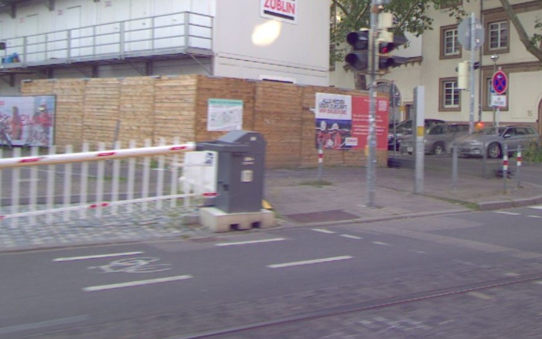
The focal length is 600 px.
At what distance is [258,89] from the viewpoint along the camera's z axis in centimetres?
1730

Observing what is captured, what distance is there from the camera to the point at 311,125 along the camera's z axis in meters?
19.0

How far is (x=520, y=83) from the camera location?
108 ft

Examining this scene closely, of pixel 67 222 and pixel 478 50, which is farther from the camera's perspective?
pixel 478 50

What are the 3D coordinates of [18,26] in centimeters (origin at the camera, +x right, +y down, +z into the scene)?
(-1057, -572, 2456)

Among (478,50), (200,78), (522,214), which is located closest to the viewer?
(522,214)

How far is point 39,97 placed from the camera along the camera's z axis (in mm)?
21228

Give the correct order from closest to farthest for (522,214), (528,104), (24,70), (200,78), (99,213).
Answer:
(99,213), (522,214), (200,78), (24,70), (528,104)

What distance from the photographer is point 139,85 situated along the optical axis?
1761cm

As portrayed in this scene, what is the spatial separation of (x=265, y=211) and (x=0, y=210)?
161 inches

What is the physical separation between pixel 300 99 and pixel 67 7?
1006 cm

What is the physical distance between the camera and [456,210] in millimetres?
11003

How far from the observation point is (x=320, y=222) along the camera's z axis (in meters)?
9.55

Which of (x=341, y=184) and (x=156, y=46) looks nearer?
(x=341, y=184)

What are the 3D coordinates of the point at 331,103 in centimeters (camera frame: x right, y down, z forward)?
(196, -209, 1956)

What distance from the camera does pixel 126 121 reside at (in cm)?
1821

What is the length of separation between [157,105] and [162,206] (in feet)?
23.5

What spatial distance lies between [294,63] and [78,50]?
8039 millimetres

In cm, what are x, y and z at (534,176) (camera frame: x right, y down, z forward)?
(741, 18, 1706)

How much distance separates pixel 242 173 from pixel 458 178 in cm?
542

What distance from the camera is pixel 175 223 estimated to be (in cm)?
927

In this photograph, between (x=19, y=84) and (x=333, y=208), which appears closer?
(x=333, y=208)

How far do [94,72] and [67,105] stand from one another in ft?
5.13
